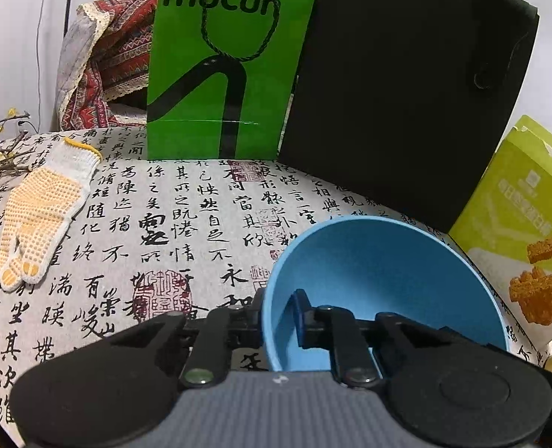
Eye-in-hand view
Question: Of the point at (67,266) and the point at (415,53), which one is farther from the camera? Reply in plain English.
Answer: The point at (415,53) lies farther out.

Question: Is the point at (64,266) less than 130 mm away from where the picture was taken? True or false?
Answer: False

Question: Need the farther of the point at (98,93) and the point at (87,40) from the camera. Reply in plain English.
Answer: the point at (98,93)

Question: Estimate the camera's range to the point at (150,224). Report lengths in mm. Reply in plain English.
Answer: That's 241 mm.

